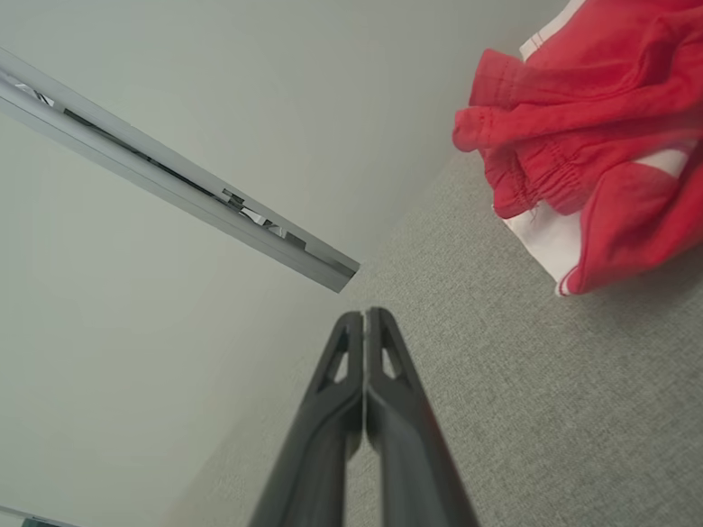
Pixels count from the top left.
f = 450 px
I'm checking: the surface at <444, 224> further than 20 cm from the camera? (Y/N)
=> Y
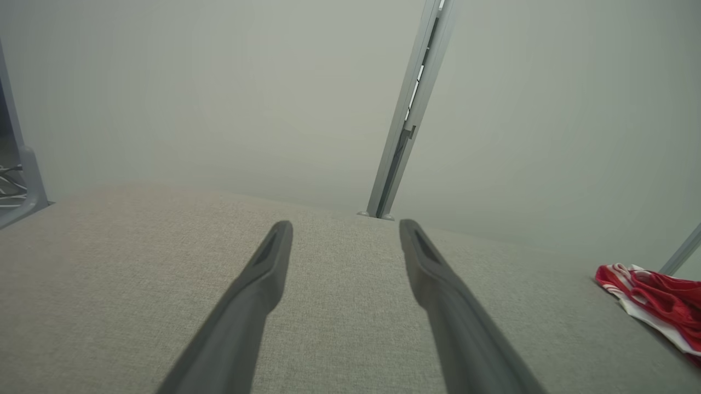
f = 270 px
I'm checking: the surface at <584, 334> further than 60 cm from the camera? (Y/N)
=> N
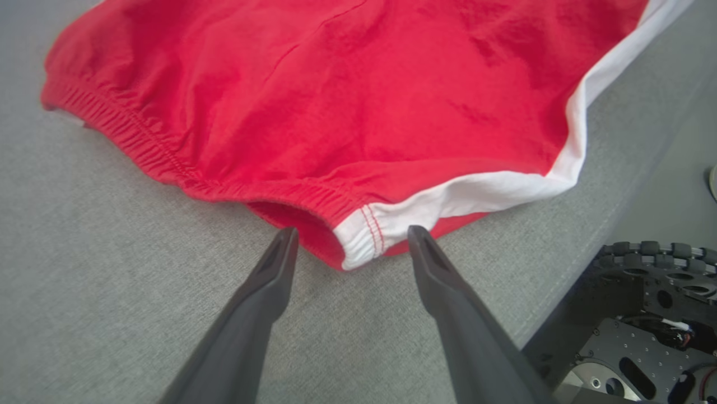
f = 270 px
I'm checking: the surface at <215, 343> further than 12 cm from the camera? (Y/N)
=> N
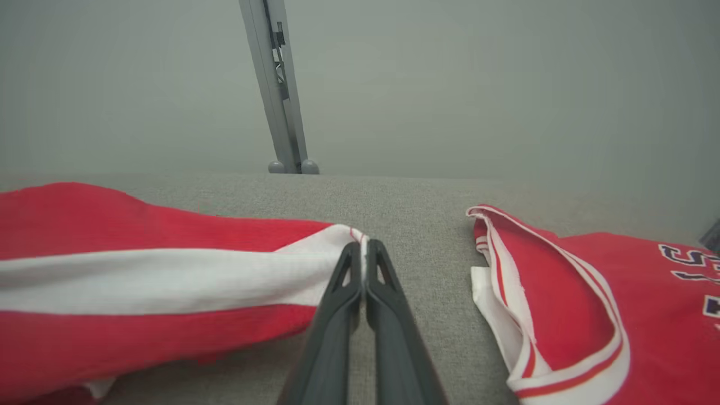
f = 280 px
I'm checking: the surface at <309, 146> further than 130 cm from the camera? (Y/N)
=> N
